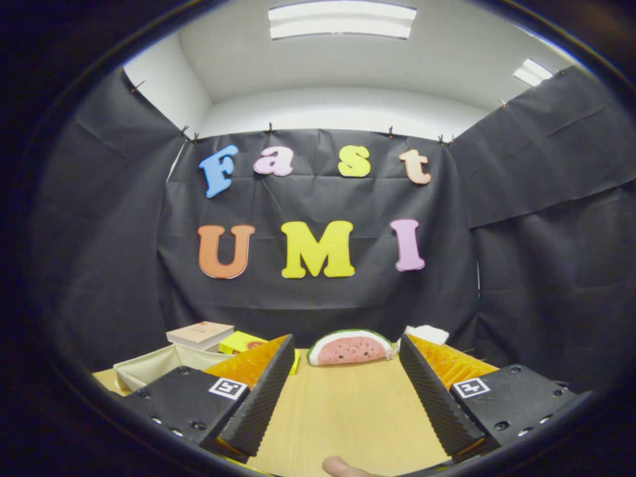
[request] Distance of the spot at pixel (209, 148) relative to the spot at pixel (393, 285) in centimetres?
[reply] 160.1 cm
[request] flat book-like box visible?
[reply] Yes
[request] what is distance of the spot at pixel (400, 162) to the camera
Use centimetres.
[reply] 118.4 cm
[request] I need to know which of the plush watermelon slice and the spot at pixel (293, 200) is farther from the camera.
[reply] The spot at pixel (293, 200)
